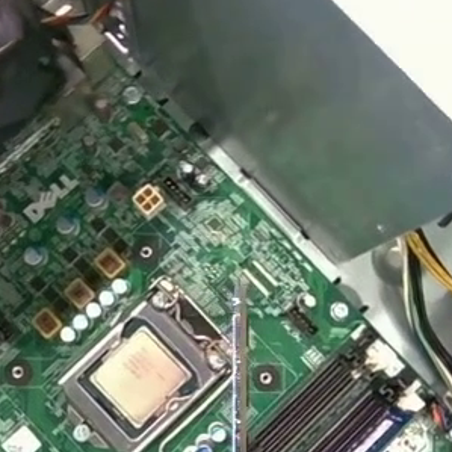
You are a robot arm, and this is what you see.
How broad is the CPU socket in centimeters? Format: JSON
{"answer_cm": 4.7}
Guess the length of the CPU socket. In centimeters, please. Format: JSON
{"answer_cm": 6.6}
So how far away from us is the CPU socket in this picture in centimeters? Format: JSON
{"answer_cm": 25.2}
